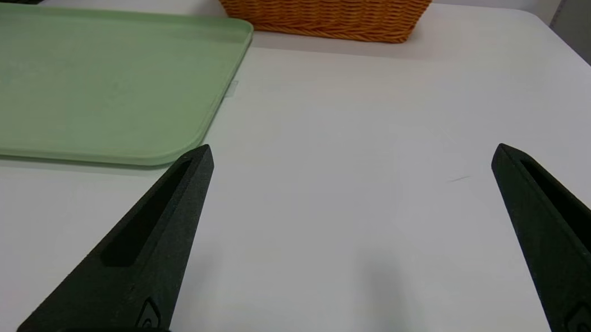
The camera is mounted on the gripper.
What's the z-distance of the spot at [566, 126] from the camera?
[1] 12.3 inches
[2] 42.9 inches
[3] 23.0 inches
[1]
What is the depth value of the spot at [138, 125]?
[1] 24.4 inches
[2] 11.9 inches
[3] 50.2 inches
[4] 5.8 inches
[2]
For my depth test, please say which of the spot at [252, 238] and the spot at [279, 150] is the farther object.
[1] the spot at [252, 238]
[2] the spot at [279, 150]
[2]
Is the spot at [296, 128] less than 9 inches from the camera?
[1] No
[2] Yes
[1]
